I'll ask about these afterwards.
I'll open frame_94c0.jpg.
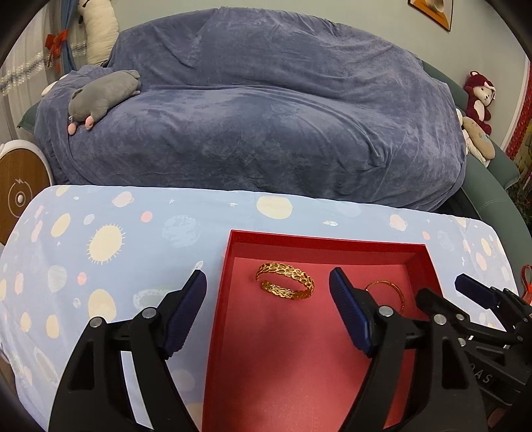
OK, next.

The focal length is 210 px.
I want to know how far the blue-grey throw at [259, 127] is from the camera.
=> 62.1 cm.
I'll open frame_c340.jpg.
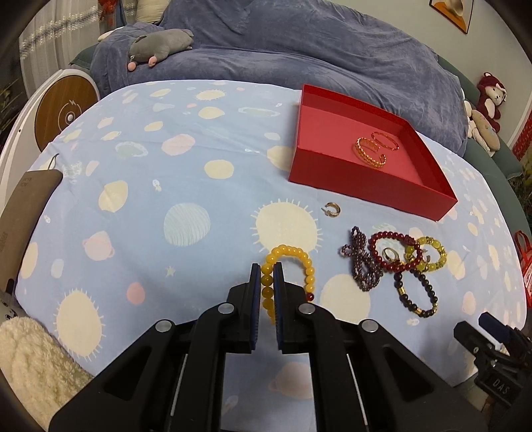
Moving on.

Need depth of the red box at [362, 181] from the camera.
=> 20.6 cm.
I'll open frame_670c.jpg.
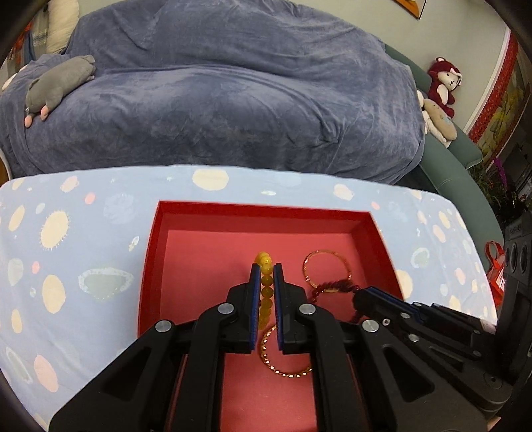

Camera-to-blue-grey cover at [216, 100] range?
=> 57.1 cm.
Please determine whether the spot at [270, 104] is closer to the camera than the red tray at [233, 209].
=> No.
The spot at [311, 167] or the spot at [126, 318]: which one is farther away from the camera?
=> The spot at [311, 167].
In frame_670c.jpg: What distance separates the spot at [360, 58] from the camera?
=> 83.8 cm.
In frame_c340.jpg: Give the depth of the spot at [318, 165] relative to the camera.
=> 20.2 cm.
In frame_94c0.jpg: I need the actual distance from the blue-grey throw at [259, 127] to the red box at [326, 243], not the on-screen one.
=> 53.3 cm.
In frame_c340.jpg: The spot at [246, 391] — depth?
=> 10.5 cm.
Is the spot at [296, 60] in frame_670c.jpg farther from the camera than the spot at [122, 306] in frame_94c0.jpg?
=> Yes.
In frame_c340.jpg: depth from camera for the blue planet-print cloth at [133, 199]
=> 18.7 cm.
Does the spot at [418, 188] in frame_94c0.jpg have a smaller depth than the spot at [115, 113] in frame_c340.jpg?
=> No.
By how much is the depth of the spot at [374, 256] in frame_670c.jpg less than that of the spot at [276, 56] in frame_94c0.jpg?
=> 55.7 cm.
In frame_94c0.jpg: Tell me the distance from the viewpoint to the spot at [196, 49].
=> 76.9 cm.
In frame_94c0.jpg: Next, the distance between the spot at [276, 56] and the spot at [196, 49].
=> 42.6 cm.
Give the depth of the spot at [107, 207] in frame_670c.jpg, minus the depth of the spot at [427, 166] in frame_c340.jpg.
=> -5.9 cm.
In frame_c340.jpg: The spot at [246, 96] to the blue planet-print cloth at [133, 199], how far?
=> 30.9 cm.
